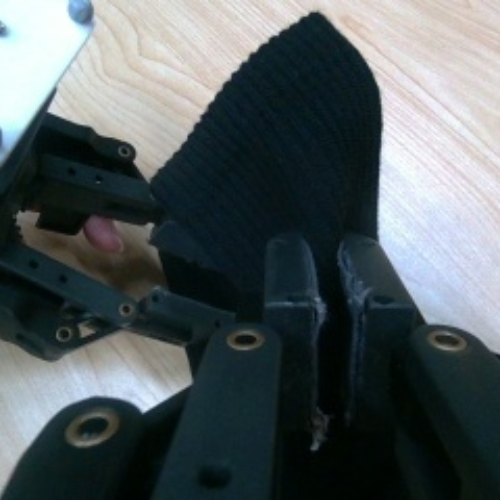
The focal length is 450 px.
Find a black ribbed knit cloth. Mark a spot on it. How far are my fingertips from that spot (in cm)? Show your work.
Where the fingertips would meet: pixel (310, 276), depth: about 11.2 cm
Black ribbed knit cloth: pixel (269, 173), depth: about 10.6 cm
Forward = object depth - fingertip depth = 10.6 - 11.2 = -0.6 cm
Right of the fingertips: about -1.0 cm
Down from the fingertips: about -2.4 cm
Straight-line distance = sqrt(forward^2 + right^2 + down^2) = sqrt((-0.6)^2 + (-1.0)^2 + (-2.4)^2) = 2.7 cm
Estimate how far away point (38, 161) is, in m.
0.17
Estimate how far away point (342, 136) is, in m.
0.10
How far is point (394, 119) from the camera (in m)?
0.24
